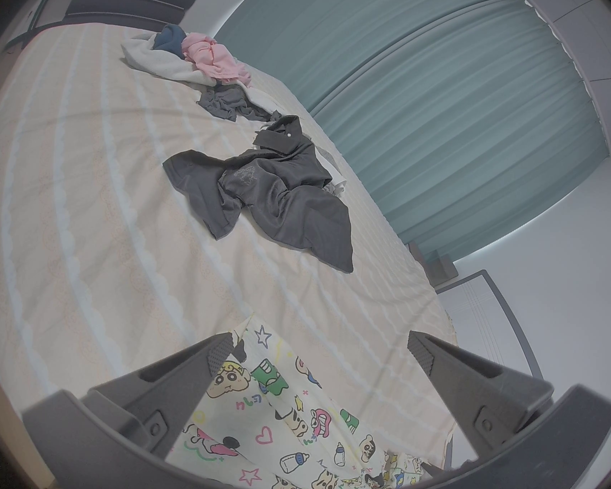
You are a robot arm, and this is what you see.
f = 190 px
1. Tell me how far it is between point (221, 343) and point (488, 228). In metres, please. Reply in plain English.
1.886 meters or so.
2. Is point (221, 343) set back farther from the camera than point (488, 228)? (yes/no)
No.
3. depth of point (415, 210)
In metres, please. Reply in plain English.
1.328 meters or so.
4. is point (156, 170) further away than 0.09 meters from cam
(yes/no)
Yes.
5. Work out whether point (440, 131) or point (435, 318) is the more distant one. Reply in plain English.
Point (440, 131), by depth.
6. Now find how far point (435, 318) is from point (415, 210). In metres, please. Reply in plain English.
It's about 0.968 meters.
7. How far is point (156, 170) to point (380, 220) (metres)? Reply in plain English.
Just about 1.039 meters.
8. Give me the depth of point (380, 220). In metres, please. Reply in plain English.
1.025 meters.
